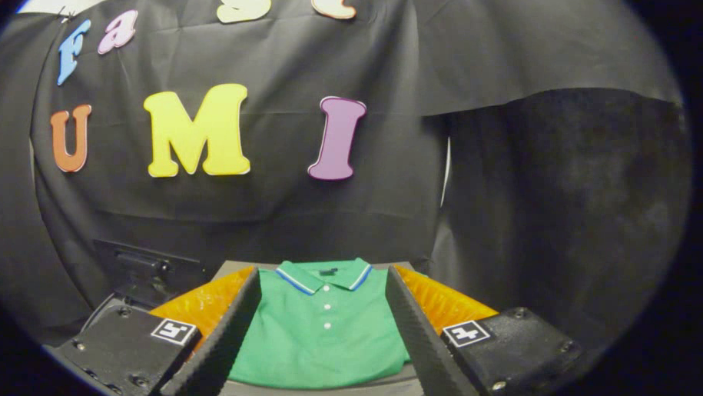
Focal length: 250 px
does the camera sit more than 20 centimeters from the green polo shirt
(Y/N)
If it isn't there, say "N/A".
Y
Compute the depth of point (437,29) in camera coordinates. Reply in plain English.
The range from the camera to point (437,29) is 51.4 centimeters.
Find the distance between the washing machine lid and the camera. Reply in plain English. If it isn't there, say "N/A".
N/A
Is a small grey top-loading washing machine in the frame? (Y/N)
N
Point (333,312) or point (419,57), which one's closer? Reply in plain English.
Between point (419,57) and point (333,312), the lens is nearest to point (333,312).
